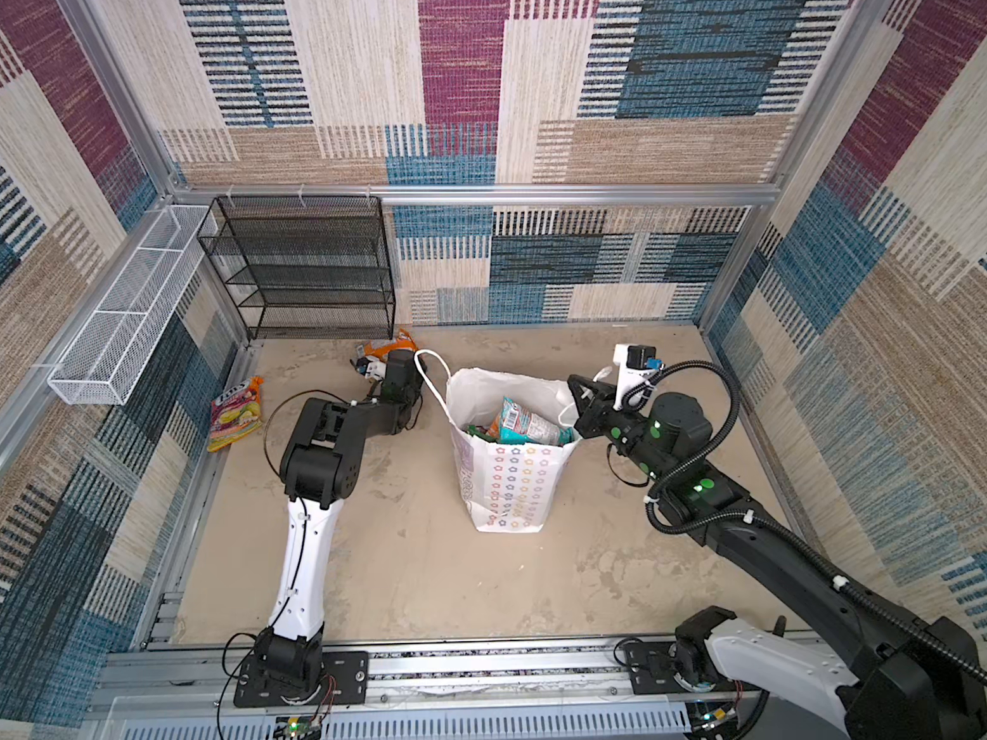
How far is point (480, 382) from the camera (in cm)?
84.4
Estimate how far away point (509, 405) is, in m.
0.823
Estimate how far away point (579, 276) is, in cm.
118.4
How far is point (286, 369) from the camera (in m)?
1.157
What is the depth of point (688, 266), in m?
1.168
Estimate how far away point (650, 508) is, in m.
0.599
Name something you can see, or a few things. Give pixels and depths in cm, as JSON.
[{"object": "black wire shelf rack", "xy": [294, 267], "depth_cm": 113.2}]
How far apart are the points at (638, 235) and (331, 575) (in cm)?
95.8
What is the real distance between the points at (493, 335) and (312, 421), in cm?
66.4
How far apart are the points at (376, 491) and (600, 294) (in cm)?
73.7
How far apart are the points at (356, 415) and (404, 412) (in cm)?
22.9
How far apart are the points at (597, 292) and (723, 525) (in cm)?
78.1
